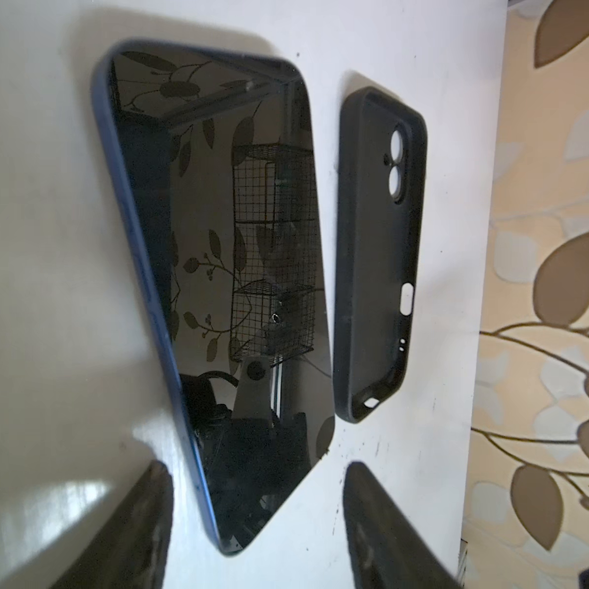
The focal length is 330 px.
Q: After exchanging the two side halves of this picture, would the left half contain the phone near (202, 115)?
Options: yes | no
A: no
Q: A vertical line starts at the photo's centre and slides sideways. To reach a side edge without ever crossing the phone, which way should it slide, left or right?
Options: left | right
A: right
